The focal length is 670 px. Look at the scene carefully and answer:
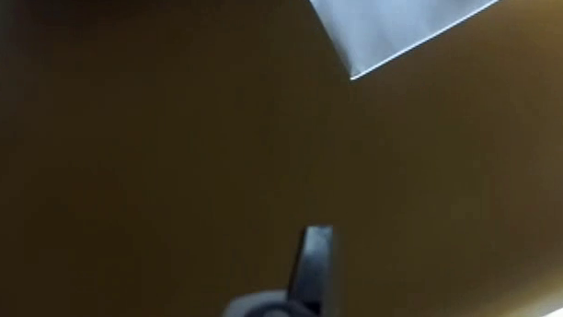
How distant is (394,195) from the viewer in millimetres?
389

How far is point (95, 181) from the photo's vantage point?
46.5 centimetres

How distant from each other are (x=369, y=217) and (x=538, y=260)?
0.331 feet

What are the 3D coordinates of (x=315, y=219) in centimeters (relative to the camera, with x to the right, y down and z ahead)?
(2.0, 3.7, 40.4)

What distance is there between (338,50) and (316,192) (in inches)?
3.42

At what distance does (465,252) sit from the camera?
0.375m

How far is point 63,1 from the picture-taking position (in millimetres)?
490

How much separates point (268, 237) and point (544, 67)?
0.627ft

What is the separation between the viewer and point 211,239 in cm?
42.7

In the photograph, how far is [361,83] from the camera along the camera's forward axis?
1.323 feet

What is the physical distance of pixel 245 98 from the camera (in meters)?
0.429

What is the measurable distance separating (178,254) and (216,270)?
0.028m

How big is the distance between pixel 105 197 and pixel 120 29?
0.363ft

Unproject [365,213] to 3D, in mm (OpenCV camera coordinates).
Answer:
(49, 32, 394)

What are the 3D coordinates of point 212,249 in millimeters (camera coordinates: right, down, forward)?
(-41, 56, 426)

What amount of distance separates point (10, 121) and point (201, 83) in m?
0.147

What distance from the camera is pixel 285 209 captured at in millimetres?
411

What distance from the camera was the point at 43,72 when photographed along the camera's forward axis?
0.492 metres
